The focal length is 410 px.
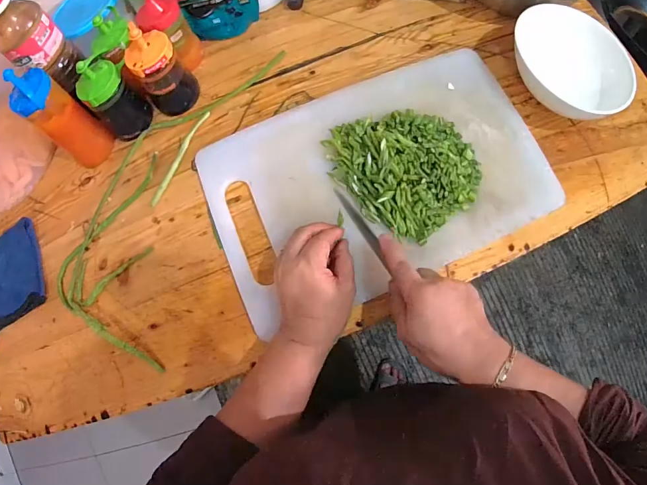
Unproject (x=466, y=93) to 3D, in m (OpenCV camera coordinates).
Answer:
(0.181, -0.191, 0.474)

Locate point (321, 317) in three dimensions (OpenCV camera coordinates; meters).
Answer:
(-0.002, 0.069, 0.373)

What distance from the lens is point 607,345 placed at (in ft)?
3.777

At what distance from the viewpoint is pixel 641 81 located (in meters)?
0.465

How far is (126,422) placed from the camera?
3.664ft

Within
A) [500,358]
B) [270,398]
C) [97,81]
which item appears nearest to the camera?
[500,358]

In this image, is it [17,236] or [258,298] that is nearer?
[258,298]

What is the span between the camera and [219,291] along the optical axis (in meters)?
0.462

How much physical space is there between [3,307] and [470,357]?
614 mm

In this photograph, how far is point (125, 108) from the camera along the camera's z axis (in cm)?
47.4

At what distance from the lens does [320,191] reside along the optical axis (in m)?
0.463

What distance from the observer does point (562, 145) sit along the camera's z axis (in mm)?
463

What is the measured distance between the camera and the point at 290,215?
461 mm

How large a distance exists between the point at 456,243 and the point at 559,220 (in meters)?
0.142

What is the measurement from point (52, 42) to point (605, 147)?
2.423 feet

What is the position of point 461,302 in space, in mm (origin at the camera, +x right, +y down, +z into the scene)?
(124, 55, 352)

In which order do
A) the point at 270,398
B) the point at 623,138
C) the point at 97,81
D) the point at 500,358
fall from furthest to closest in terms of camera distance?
the point at 623,138
the point at 97,81
the point at 270,398
the point at 500,358

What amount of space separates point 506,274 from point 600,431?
1032mm

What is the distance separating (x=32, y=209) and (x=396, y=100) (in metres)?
0.555

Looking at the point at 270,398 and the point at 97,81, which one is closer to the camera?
the point at 270,398

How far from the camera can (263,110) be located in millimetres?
510

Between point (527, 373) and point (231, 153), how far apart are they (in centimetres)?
41.1

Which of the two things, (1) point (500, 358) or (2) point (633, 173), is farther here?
(2) point (633, 173)
